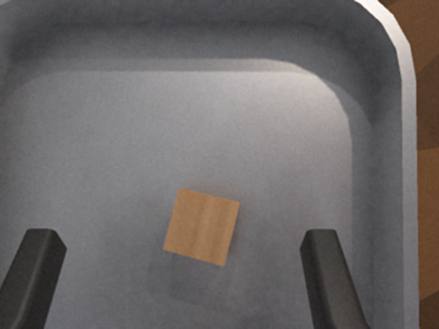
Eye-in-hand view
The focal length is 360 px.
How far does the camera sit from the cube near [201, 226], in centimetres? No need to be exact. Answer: about 14 cm
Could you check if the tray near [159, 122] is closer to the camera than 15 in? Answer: yep
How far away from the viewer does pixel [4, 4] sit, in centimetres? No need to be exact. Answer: about 15 cm
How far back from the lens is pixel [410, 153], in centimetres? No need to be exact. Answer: about 13 cm
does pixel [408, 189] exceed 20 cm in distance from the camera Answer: nope
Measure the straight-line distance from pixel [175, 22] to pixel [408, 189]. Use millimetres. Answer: about 124 mm
